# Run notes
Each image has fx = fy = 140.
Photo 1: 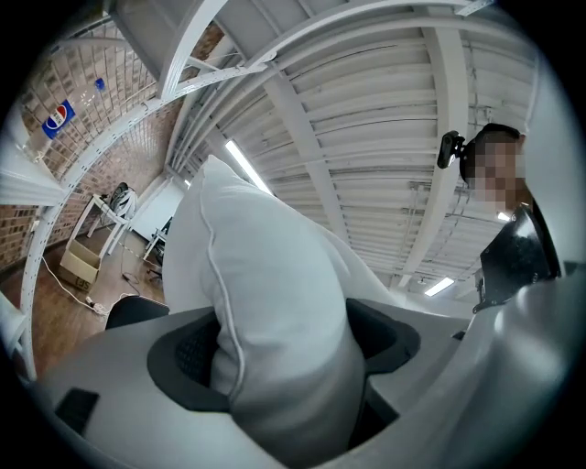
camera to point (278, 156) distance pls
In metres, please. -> 2.26 m
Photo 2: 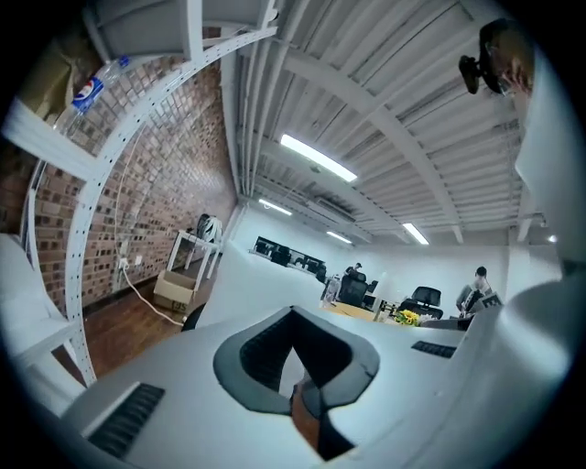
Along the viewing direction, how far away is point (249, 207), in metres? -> 4.32 m
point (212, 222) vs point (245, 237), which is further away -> point (245, 237)
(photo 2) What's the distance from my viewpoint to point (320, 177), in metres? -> 2.92 m
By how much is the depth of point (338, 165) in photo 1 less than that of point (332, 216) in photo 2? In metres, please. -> 2.35 m
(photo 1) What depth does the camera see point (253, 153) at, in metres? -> 2.45 m
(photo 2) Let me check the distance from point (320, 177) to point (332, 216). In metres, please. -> 1.67 m
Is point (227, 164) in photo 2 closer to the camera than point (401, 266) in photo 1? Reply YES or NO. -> YES
